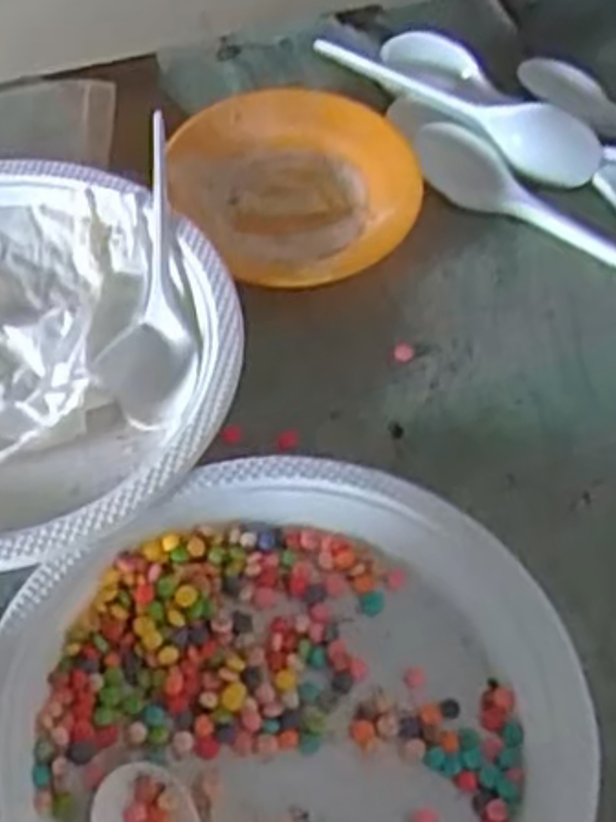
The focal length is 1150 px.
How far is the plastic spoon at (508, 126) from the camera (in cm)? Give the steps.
Edge pixels: (317, 38), (592, 176)
Actual span parallel to the image plane ≈ 15.4 cm
Span in the image = √((592 − 317)² + (176 − 38)²) = 308 px
Distance from the camera = focal length × actual span ÷ span in the image = 1150 × 15.4 ÷ 308 = 57.5 cm
